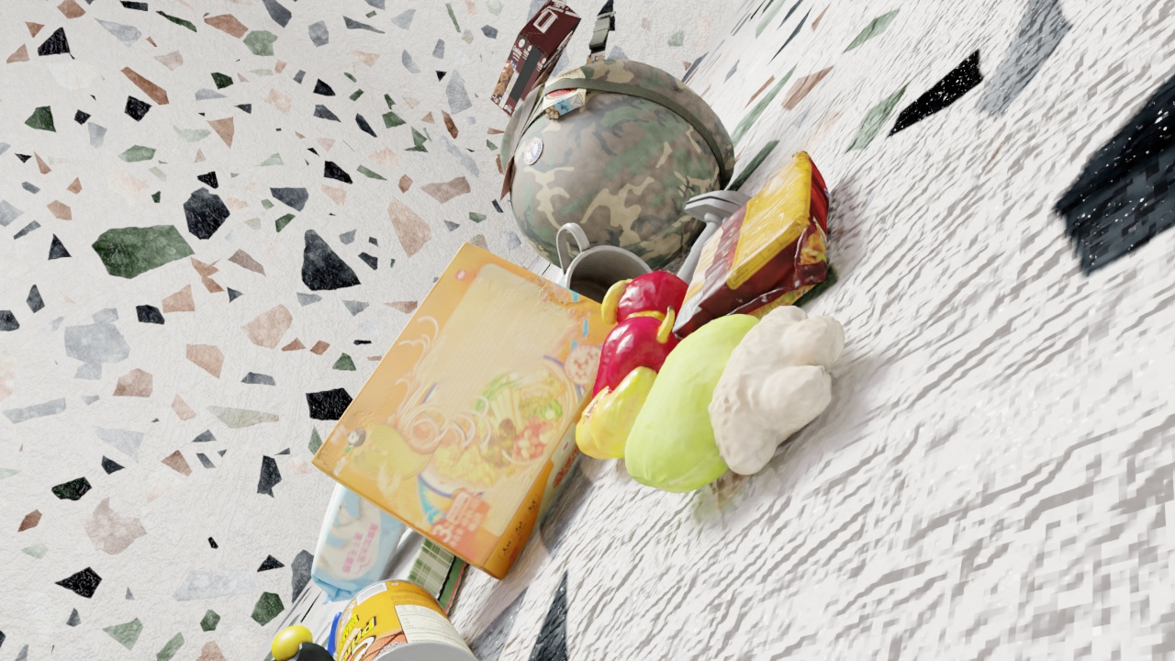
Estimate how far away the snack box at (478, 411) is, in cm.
60.3
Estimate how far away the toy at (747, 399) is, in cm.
35.6
